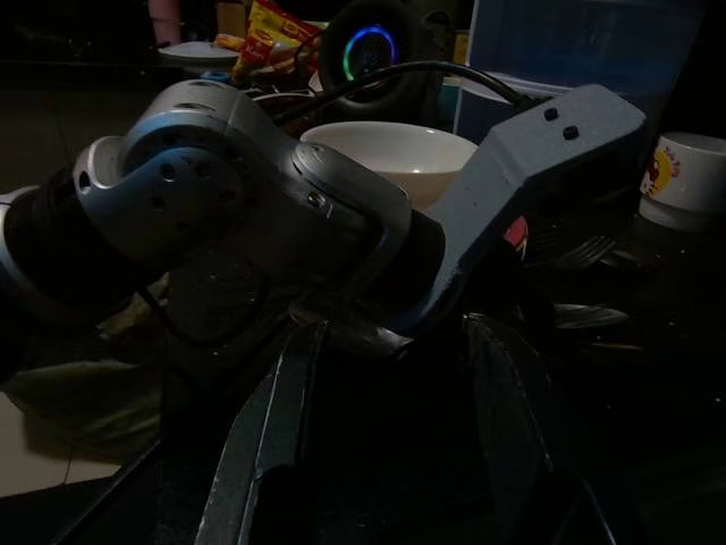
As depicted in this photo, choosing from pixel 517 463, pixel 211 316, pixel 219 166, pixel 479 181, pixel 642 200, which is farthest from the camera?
pixel 642 200

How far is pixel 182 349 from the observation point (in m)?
0.251

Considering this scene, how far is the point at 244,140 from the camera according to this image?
0.168 m

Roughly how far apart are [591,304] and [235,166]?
0.873ft

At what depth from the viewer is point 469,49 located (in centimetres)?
51.8

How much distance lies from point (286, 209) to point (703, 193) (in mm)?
429

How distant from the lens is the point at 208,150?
0.167 metres

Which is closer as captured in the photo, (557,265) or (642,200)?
(557,265)

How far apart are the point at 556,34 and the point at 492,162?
0.351m

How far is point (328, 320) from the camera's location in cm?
26.1

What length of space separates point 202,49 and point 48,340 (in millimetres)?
848

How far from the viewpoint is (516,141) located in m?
0.192

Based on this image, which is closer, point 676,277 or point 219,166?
point 219,166

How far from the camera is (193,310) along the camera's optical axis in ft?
0.926

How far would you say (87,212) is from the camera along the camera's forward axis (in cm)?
17.4

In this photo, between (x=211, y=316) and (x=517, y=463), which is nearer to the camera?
(x=517, y=463)

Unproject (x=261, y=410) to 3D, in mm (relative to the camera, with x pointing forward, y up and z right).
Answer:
(74, -24, -16)

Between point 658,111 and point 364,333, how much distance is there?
16.48 inches

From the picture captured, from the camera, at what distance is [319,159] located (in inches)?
7.38

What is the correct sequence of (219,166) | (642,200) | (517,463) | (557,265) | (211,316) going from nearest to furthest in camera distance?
(517,463)
(219,166)
(211,316)
(557,265)
(642,200)

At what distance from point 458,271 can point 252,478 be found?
0.513 ft

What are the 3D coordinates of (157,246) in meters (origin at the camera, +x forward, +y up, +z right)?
(0.185, 0.006, -0.082)

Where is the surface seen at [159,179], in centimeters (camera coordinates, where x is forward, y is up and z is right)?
(16.7, 3.0, -7.3)
